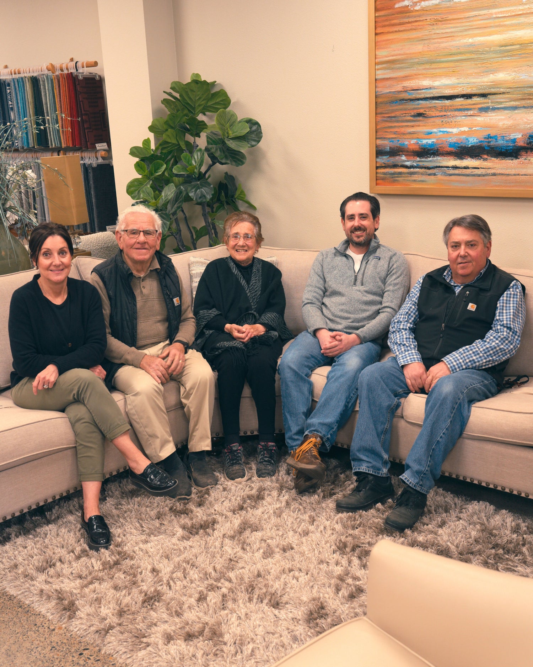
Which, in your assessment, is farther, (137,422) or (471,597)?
(137,422)

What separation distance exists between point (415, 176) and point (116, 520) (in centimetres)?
232

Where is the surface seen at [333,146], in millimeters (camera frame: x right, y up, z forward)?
(404, 1131, 3588)

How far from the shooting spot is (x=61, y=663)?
65.7 inches

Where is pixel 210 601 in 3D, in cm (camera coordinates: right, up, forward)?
(-17, -84, 185)

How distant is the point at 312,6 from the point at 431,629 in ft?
11.2

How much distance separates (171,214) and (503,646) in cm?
317

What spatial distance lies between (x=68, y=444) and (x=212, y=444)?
87cm

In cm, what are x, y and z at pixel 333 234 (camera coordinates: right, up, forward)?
(42, 62, 374)

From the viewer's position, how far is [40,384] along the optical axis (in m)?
2.34

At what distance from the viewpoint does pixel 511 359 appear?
2629 millimetres

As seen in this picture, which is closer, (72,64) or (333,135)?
(333,135)

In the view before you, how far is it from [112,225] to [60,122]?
88 cm

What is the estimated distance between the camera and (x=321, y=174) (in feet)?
12.1

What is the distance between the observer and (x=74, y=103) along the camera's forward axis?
4.58 metres

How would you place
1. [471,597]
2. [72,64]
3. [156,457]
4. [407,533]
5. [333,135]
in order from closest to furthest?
[471,597]
[407,533]
[156,457]
[333,135]
[72,64]

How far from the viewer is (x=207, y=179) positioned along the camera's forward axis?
406 cm

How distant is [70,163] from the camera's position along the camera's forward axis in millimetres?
3559

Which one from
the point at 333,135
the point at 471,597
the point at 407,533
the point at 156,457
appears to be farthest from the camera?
the point at 333,135

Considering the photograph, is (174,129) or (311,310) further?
(174,129)

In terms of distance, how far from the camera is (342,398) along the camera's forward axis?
2.53 meters

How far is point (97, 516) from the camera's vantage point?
223 centimetres

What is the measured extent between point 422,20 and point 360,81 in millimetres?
458
